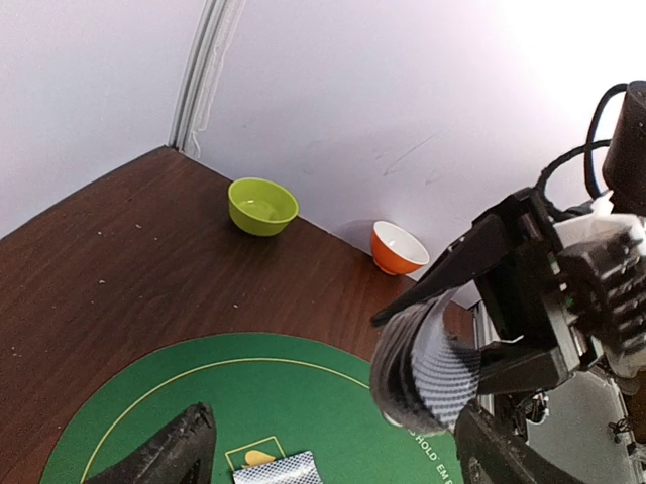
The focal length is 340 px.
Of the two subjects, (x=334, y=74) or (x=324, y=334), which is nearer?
(x=324, y=334)

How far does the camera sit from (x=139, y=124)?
502 mm

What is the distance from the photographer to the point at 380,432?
35.8 centimetres

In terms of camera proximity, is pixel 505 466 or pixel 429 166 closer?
pixel 505 466

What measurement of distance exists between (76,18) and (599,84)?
0.760 meters

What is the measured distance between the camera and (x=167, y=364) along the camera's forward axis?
0.312 metres

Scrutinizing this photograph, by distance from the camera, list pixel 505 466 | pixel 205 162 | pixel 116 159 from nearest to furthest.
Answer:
pixel 505 466
pixel 116 159
pixel 205 162

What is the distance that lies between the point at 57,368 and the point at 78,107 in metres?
0.339

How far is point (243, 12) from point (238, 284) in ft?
1.567

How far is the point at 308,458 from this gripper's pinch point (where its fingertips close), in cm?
26.0

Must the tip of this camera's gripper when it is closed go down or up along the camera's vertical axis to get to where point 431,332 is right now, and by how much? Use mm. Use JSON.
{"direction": "up", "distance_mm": 22}

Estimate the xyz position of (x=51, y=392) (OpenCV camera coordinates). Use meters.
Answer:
(-0.268, 0.135, 0.229)

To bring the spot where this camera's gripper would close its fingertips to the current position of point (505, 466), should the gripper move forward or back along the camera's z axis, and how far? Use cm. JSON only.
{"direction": "back", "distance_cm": 3.3}

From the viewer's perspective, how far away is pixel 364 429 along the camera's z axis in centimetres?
35.4

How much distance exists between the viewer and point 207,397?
0.307 m

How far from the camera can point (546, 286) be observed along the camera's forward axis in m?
0.140

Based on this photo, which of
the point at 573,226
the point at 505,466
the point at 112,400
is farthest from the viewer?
the point at 112,400

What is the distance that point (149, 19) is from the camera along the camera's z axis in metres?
0.375

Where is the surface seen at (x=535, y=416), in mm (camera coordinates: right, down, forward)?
(351, 286, 469)

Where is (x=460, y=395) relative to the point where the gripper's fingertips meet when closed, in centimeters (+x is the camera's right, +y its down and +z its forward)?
(4.9, 0.4, 2.4)

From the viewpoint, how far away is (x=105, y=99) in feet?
1.280

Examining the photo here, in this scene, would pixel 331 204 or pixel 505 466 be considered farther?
pixel 331 204

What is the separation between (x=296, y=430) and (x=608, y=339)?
31.8 centimetres

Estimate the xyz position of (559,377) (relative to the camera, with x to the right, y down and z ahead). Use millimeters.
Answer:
(109, 60, 131)

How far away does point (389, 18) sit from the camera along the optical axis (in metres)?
0.449

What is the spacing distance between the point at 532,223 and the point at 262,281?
1.220 ft

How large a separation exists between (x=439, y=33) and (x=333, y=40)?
0.174m
